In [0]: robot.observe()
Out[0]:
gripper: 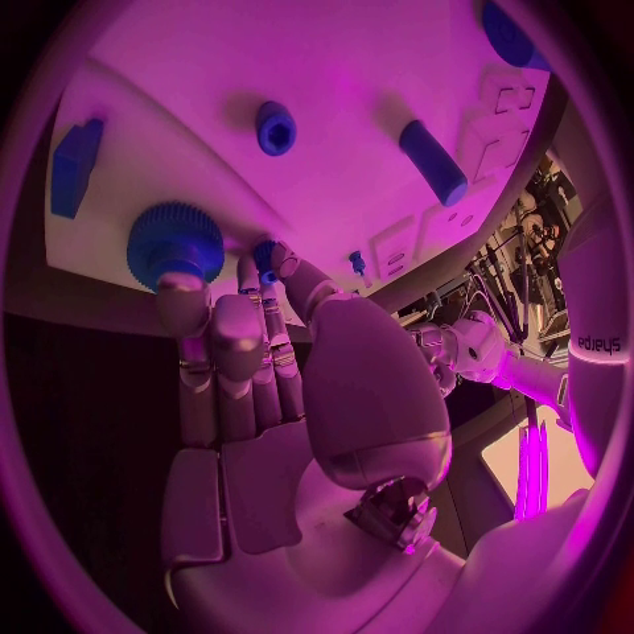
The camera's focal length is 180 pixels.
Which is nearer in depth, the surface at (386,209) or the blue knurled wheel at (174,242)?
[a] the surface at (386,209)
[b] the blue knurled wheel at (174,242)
b
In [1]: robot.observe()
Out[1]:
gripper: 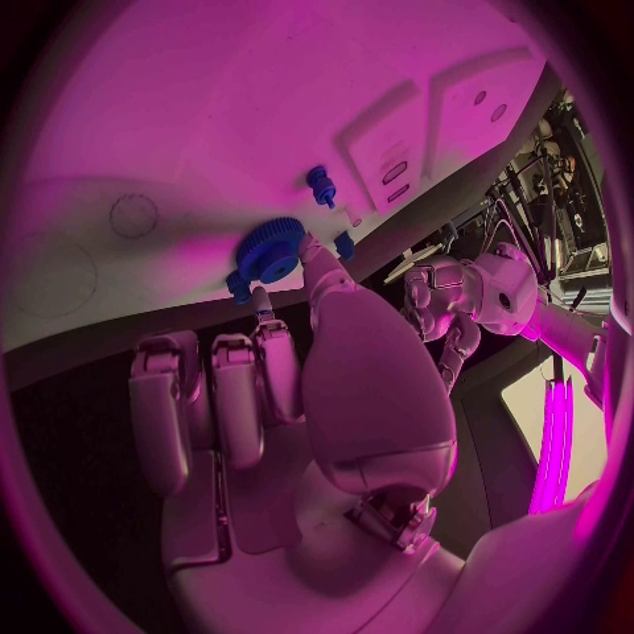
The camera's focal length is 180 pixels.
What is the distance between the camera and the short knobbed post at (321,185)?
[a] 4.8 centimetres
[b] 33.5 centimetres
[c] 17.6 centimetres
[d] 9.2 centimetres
d
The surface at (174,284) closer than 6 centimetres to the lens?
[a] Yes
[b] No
b
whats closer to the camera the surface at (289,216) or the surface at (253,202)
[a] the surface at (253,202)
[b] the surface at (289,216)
a
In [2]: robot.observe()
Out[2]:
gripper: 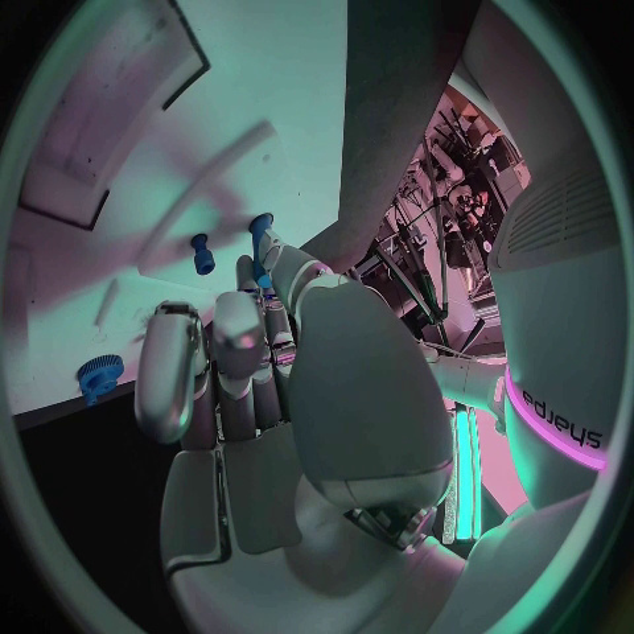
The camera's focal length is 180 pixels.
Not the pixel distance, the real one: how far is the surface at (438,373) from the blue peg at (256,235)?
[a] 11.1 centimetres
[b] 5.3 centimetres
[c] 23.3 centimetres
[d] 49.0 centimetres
d
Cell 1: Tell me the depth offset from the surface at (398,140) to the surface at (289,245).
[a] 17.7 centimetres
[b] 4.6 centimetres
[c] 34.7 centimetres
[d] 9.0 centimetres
b
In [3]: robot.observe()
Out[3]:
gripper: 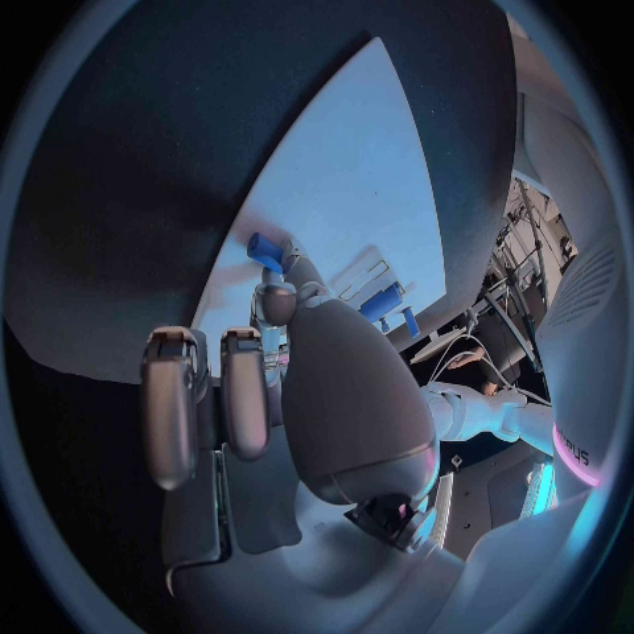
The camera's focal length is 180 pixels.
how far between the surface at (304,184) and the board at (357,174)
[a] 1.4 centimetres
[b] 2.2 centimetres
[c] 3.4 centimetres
c
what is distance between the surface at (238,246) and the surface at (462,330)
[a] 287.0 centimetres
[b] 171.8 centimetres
b
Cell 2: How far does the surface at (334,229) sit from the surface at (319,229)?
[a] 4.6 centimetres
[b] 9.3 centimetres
a
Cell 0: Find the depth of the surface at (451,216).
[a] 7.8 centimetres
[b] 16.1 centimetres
b
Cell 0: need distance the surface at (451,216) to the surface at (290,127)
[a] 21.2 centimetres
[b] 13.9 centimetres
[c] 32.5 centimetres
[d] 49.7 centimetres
a
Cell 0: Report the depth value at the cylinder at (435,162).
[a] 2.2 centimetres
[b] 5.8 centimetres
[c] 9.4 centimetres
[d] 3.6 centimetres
b
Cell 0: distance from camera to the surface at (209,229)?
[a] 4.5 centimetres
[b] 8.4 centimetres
b
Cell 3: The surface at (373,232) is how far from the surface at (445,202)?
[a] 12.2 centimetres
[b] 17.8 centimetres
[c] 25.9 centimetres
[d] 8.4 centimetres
d
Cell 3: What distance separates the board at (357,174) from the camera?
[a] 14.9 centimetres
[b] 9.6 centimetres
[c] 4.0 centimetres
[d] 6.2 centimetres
b
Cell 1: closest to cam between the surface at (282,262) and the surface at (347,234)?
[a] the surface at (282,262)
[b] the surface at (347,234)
a
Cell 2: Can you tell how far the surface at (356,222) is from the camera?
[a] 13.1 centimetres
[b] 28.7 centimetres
b
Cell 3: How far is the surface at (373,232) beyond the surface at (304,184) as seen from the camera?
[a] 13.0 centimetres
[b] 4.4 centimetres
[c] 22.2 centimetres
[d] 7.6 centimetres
b
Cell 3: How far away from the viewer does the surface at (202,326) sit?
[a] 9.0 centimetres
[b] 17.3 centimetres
b
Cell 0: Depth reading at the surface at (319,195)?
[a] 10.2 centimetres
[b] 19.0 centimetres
a
